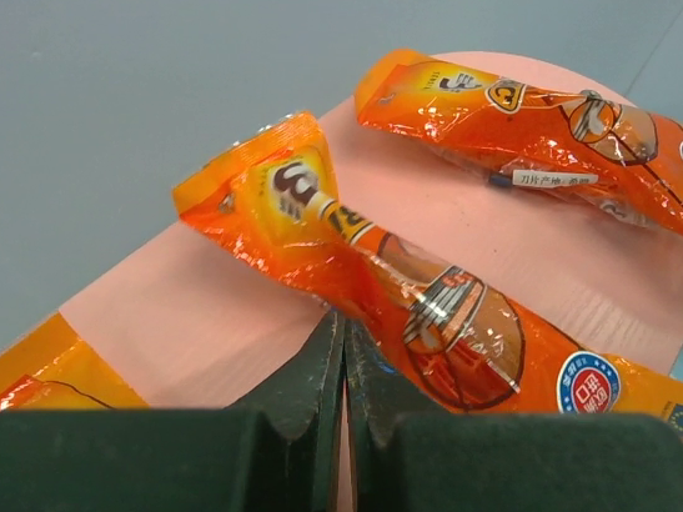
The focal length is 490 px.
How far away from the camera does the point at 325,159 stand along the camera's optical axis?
168mm

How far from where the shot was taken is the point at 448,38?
454 millimetres

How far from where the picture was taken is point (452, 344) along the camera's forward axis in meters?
0.131

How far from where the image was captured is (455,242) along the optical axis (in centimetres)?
19.8

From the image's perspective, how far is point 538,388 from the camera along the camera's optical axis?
12.9 centimetres

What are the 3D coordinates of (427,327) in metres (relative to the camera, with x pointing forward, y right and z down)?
(0.133, 0.024, 0.020)

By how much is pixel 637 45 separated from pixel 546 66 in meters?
0.510

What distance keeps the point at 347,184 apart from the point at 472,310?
0.309 ft

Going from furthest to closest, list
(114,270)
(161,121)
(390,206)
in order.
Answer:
(161,121) → (390,206) → (114,270)

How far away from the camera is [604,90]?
0.262 metres

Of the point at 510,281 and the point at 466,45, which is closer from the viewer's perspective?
the point at 510,281

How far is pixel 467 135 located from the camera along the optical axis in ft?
0.653

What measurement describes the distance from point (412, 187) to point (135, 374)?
0.428 feet

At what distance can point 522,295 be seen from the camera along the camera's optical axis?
0.187 meters

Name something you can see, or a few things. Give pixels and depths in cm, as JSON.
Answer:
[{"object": "orange bag", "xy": [446, 314], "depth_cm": 13.3}]

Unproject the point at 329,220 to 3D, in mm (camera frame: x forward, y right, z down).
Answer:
(143, -4, -10)

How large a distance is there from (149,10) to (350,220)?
0.770 ft

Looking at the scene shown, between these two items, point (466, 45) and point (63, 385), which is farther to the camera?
point (466, 45)
